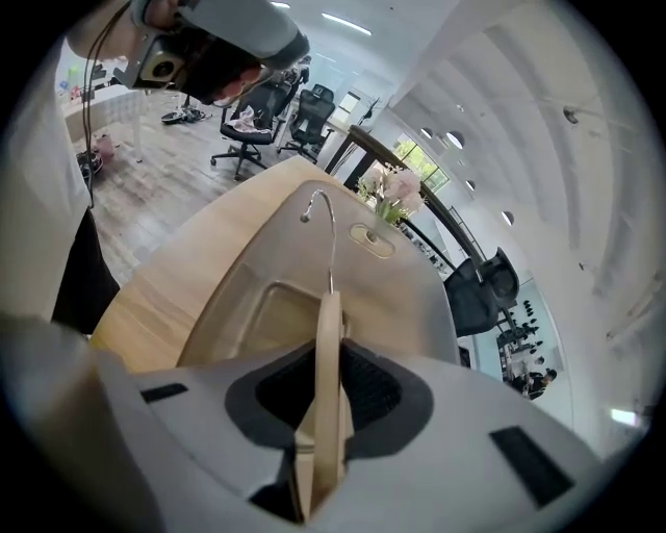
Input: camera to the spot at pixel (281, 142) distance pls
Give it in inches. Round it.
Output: 85 inches.
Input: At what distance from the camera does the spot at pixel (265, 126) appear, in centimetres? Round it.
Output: 130 centimetres.
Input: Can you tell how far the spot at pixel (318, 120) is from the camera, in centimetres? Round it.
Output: 163 centimetres.
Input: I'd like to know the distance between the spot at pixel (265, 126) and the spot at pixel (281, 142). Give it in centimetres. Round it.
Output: 100 centimetres.
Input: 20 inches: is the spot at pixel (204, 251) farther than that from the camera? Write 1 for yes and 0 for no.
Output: 0
